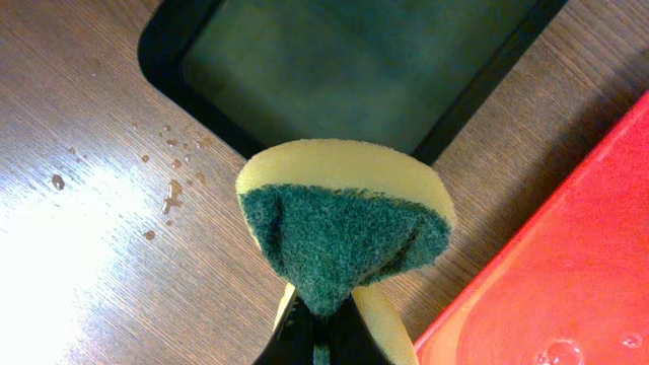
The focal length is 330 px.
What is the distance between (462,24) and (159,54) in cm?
20.2

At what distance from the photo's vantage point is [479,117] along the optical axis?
0.741 feet

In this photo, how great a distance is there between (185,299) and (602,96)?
1.093 feet

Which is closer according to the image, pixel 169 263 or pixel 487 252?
pixel 487 252

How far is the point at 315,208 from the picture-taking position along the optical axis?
71 millimetres

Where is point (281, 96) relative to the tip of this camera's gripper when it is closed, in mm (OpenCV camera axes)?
(-31, -95, 139)

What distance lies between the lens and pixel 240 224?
9.75 inches

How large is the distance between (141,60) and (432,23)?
0.189m

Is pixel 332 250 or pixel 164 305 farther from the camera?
pixel 164 305

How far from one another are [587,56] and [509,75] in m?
0.050

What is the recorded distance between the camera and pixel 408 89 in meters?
0.226

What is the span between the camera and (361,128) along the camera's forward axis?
9.11 inches

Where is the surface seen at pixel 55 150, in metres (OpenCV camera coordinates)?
(-0.214, -0.026, 0.257)

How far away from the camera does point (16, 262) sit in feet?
0.882

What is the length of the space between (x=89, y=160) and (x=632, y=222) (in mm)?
395

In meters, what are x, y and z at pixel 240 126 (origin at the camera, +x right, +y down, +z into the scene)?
(-0.061, -0.042, 0.239)

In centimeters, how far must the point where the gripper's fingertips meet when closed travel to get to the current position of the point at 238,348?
19.9

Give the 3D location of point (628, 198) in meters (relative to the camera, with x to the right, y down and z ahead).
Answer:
(0.203, 0.010, 0.218)

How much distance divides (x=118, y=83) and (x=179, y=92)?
6.4 cm

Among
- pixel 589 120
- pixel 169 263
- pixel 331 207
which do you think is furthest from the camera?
pixel 169 263

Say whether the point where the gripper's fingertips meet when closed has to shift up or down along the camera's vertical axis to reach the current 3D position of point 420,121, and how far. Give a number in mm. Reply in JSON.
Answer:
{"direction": "up", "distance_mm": 77}

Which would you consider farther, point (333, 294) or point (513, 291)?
point (513, 291)

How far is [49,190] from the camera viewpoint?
0.261 metres

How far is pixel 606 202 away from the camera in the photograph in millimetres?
220

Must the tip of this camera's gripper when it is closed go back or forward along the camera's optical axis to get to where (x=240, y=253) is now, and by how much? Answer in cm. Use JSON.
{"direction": "forward", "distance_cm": 15.4}

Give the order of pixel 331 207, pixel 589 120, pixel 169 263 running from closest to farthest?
pixel 331 207 < pixel 589 120 < pixel 169 263

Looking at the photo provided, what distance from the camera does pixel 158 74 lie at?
21.3cm
